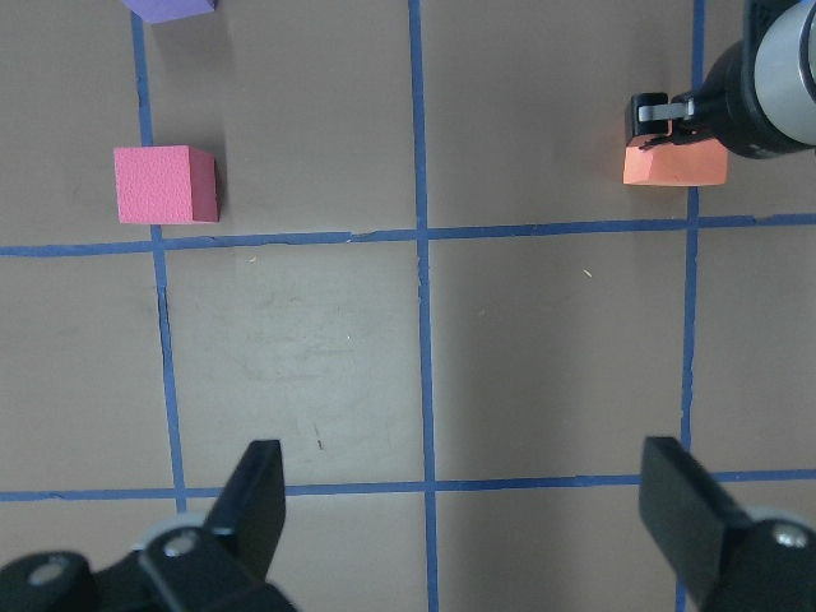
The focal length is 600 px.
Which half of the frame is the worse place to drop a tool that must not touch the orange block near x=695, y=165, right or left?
right
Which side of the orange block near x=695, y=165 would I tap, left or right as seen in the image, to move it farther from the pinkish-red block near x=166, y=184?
left
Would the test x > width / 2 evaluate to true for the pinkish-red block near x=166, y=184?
no
